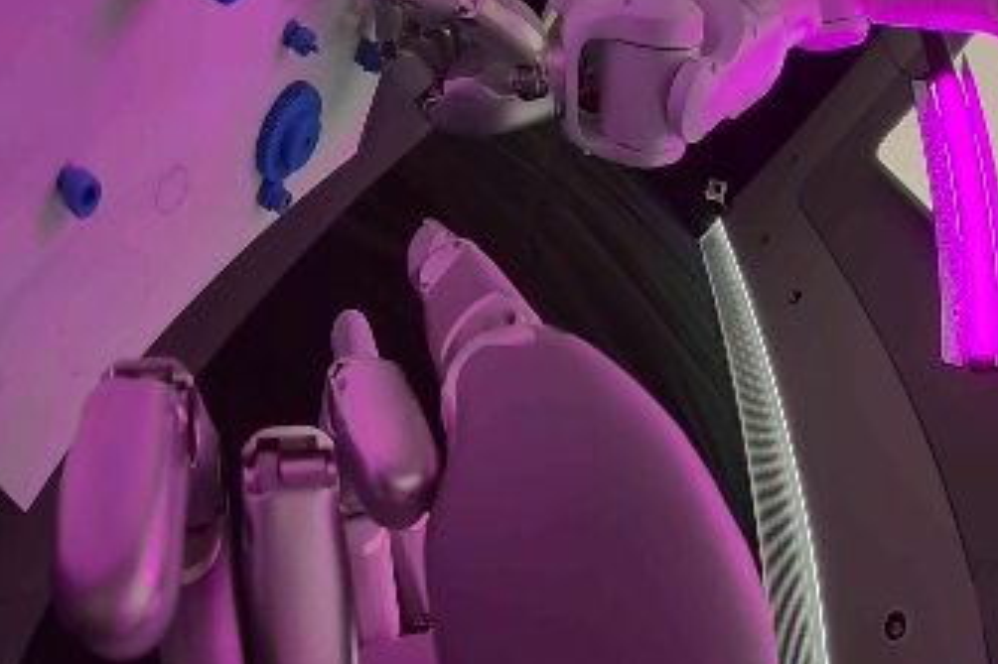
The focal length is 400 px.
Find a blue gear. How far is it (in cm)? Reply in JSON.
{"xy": [287, 141], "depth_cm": 23.3}
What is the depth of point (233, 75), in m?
0.17
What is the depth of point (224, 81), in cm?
16.3
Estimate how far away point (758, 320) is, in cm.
181.5
